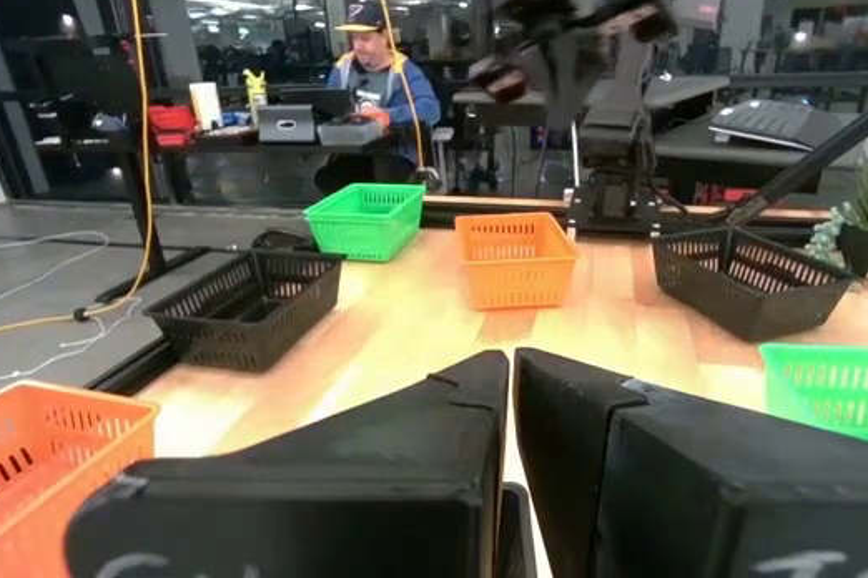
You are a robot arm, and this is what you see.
### Determine if the end effector, advanced 33 in along its pointing direction, would still be short of the orange basket @ (531, 276). Yes or no?
No

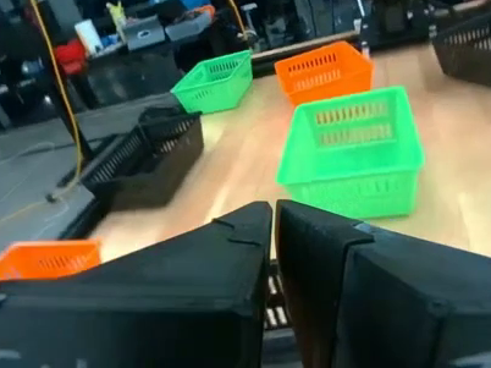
### Determine if the end effector, advanced 10 in along its pointing direction, would still be short of the orange basket @ (36, 259). Yes or no?
No

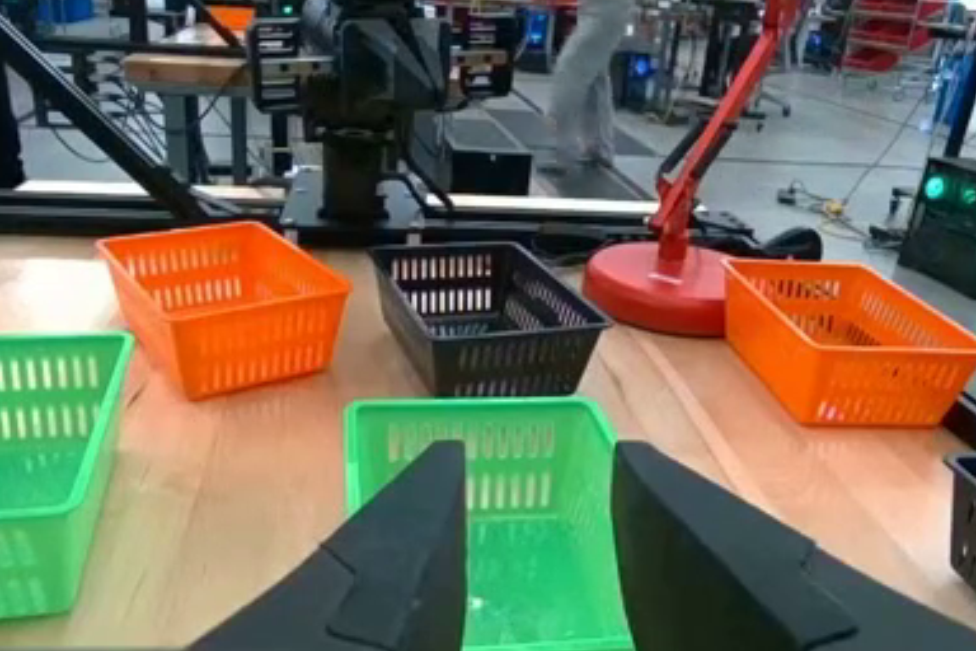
### Determine if the end effector, advanced 5.4 in along its pointing direction, would still be short of the orange basket @ (862, 359). Yes or no?
Yes

